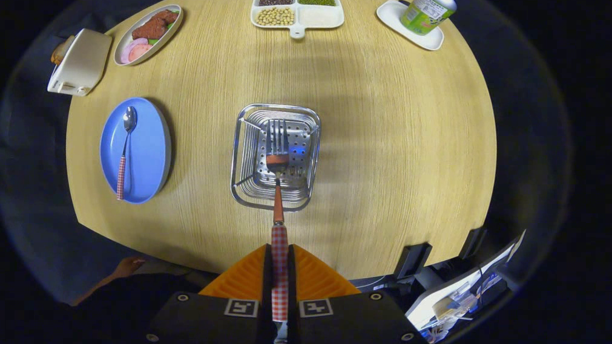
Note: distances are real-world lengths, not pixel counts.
- straight-line distance pixel (109,173) to pixel (333,149): 42.5 cm
- the blue plate at (149,148) z distance from camera: 25.6 cm
- pixel (315,183) observed depth: 27.6 cm
- the round wooden table at (403,142) distance from viewpoint: 26.8 cm
- pixel (163,116) distance from lens: 23.7 cm
- pixel (421,253) z-depth: 27.7 cm
